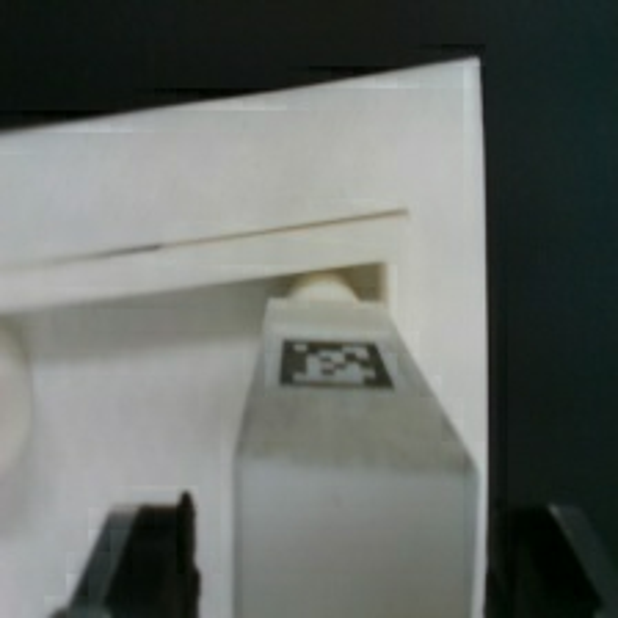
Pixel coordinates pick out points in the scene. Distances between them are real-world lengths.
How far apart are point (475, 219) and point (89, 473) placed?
5.25 inches

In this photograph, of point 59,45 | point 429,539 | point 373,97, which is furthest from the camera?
point 59,45

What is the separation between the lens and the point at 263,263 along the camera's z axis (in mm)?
118

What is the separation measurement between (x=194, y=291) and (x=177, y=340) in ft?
0.04

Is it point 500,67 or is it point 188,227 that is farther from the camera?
point 500,67

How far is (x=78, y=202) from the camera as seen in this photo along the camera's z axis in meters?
0.12

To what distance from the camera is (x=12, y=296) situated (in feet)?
0.39

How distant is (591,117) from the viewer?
0.14 metres

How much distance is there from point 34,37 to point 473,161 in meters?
0.14

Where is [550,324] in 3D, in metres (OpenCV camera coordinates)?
(0.081, 0.004, 0.149)

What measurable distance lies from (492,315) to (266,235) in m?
0.08

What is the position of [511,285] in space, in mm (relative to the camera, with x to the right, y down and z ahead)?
(67, -4, 148)

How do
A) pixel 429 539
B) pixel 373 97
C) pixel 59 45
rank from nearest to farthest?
pixel 429 539, pixel 373 97, pixel 59 45

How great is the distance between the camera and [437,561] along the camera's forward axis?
0.06 meters

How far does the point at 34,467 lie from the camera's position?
0.15 m

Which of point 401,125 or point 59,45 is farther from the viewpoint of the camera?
point 59,45

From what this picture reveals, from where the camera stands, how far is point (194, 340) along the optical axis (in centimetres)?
14.7

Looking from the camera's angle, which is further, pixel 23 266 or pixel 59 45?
pixel 59 45

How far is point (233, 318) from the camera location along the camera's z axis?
0.15 m

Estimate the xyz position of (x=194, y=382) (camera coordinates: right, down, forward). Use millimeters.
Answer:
(-41, 15, 149)

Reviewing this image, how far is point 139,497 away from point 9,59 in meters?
0.09

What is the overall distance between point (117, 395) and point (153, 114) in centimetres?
6.2

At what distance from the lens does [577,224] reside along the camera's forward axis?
146mm
